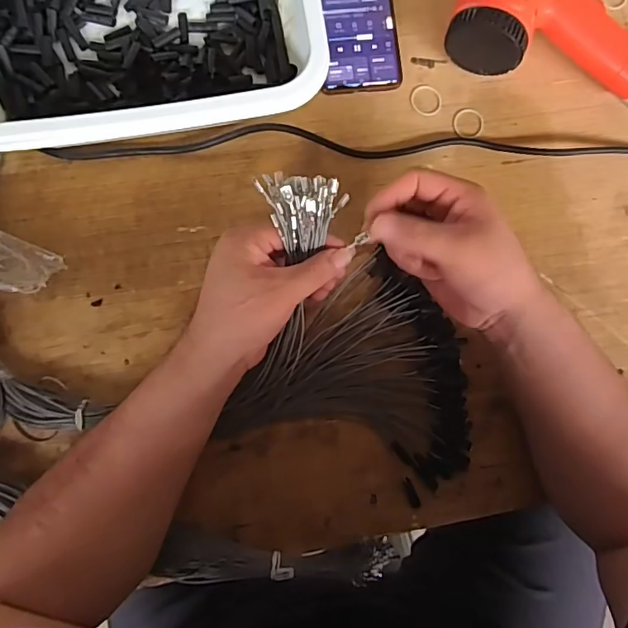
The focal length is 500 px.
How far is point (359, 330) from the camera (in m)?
0.349
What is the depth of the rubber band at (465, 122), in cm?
46.7
